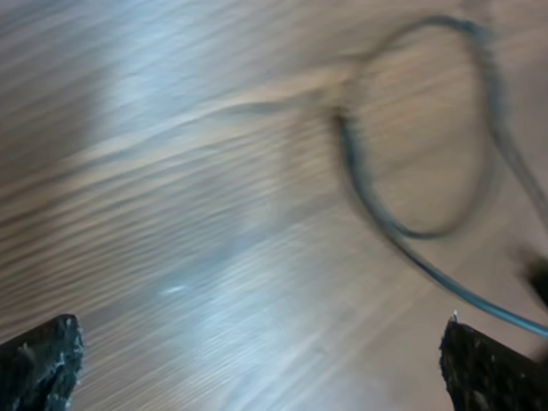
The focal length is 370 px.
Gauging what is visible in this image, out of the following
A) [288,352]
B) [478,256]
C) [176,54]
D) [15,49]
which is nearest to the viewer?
[15,49]

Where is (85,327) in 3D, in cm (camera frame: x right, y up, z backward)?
(-9.4, -6.1, -18.2)

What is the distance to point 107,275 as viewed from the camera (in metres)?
0.180

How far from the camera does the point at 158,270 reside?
0.191 metres

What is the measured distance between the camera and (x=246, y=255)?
0.212 m

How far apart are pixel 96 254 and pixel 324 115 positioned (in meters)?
0.140

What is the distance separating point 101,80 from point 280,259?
0.438 feet

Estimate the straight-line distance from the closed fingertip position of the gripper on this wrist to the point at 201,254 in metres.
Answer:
0.111

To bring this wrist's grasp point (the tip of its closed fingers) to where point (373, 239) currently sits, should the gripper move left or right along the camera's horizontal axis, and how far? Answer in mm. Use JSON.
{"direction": "right", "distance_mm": 70}

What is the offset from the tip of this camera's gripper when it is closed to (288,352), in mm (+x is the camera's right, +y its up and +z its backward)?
(12, -64, -152)

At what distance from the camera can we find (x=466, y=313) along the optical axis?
327 mm

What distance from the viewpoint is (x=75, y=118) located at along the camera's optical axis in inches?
6.16

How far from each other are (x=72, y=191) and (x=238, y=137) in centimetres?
8.2

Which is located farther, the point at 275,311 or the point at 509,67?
the point at 509,67

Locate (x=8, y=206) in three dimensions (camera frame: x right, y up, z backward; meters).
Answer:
(-0.112, 0.000, -0.154)

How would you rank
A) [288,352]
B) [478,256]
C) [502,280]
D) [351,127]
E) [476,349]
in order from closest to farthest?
[476,349] → [351,127] → [288,352] → [478,256] → [502,280]

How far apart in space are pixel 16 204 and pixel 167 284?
0.260 feet

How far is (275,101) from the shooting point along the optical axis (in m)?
0.194

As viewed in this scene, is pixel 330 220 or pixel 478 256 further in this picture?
pixel 478 256

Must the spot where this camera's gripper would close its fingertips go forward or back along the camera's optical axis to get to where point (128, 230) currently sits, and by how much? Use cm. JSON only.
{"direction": "forward", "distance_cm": 8.4}

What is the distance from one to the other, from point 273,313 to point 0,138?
16.8cm

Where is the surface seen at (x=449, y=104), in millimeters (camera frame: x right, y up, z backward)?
(117, 68, -249)

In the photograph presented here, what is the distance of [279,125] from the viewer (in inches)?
7.83

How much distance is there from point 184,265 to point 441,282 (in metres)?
0.210

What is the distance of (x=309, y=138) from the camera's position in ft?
0.688

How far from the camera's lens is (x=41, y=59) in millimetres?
146

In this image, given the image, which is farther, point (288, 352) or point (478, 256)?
point (478, 256)
